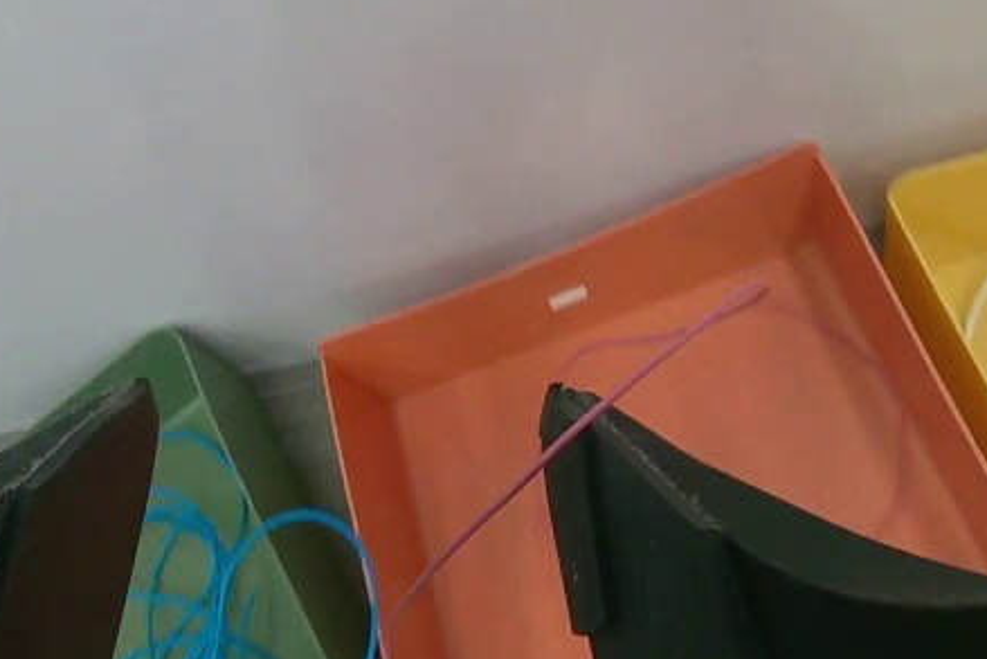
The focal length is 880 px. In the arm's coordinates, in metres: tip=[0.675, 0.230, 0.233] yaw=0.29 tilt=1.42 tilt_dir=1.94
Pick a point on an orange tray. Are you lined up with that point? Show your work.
Orange tray: at (783, 405)
Where the gripper would land if it went straight down: (606, 614)
Error right in the picture ≈ 0.070 m
Error up in the picture ≈ 0.064 m
Picture right, in the arm's axes = (cos(yaw), sin(yaw)) = (cos(0.29), sin(0.29)) = (0.958, 0.286)
Picture up, in the arm's axes = (-sin(yaw), cos(yaw)) = (-0.286, 0.958)
Move = error right * picture right + error up * picture up = 0.070 * (0.958, 0.286) + 0.064 * (-0.286, 0.958) = (0.049, 0.081) m
Goal = tip + move = (0.675, 0.230) + (0.049, 0.081) = (0.724, 0.311) m
Distance to move = sqrt(0.049^2 + 0.081^2) = 0.095 m
Lined up (within 0.02 m)? 0.095 >= 0.02, so no
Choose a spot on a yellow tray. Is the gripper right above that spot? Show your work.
Yellow tray: at (958, 214)
Where the gripper would land if it went straight down: (606, 614)
Error right in the picture ≈ 0.132 m
Error up in the picture ≈ 0.104 m
Picture right, in the arm's axes = (cos(yaw), sin(yaw)) = (cos(0.29), sin(0.29)) = (0.958, 0.286)
Picture up, in the arm's axes = (-sin(yaw), cos(yaw)) = (-0.286, 0.958)
Move = error right * picture right + error up * picture up = 0.132 * (0.958, 0.286) + 0.104 * (-0.286, 0.958) = (0.097, 0.137) m
Goal = tip + move = (0.675, 0.230) + (0.097, 0.137) = (0.772, 0.367) m
Distance to move = sqrt(0.097^2 + 0.137^2) = 0.168 m
Lined up (within 0.02 m)? 0.168 >= 0.02, so no
